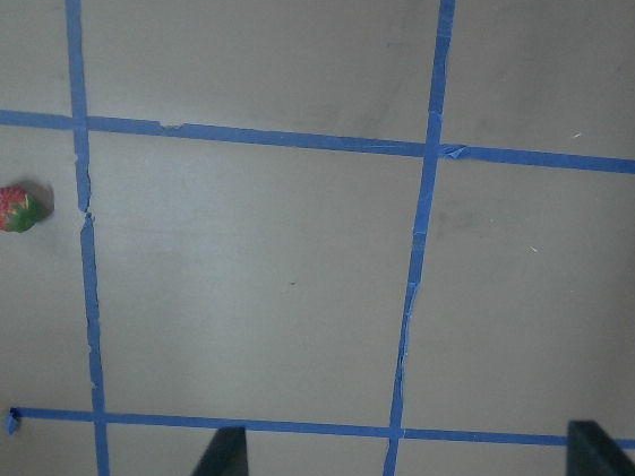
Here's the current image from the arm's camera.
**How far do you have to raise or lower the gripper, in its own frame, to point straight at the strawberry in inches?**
2.4 up

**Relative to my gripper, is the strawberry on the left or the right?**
left

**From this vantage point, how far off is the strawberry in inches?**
13.8

